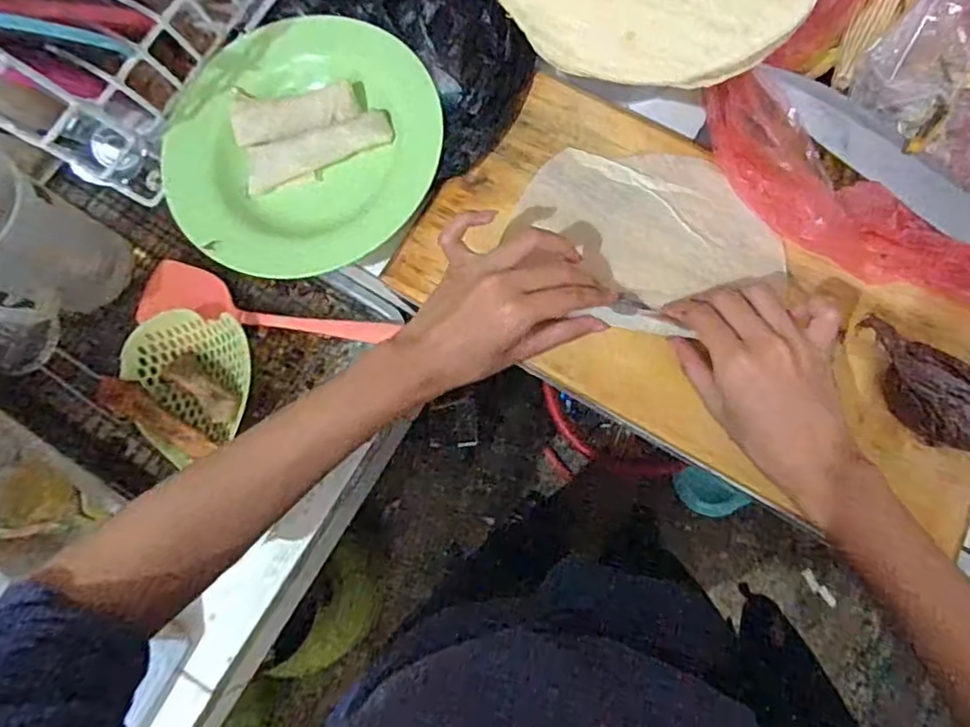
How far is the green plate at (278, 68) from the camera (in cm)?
44.8
